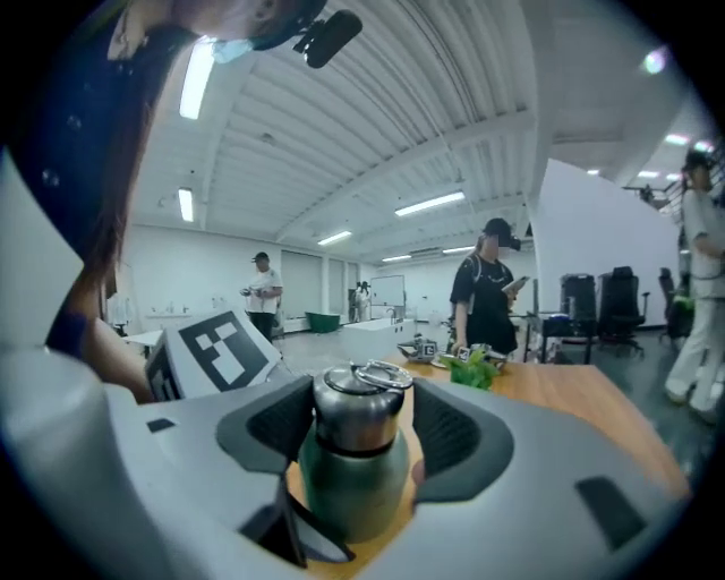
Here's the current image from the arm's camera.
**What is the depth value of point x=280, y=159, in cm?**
161.4

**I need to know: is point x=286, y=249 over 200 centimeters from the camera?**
Yep

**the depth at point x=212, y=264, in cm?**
303.4

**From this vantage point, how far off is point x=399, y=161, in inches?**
68.4

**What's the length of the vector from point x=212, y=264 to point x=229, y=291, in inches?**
28.6

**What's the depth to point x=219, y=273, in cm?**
313.3

